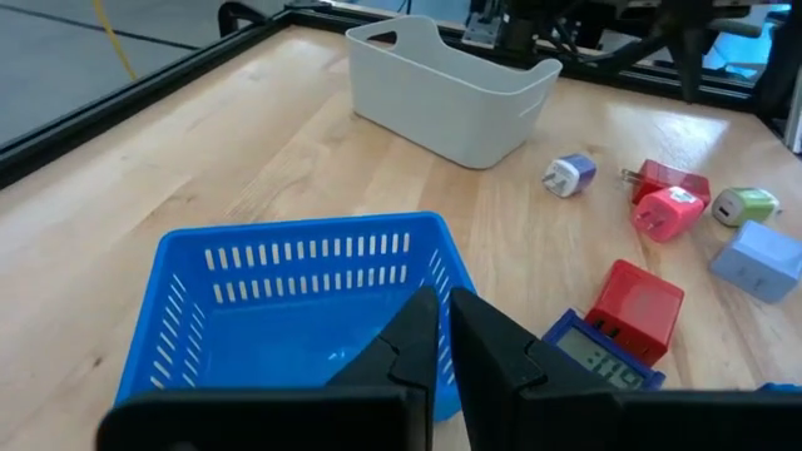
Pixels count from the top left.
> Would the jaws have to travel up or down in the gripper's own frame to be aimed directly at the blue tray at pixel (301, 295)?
Down.
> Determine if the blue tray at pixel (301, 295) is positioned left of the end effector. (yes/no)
Yes.
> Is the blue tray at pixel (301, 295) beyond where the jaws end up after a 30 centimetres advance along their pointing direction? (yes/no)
No.
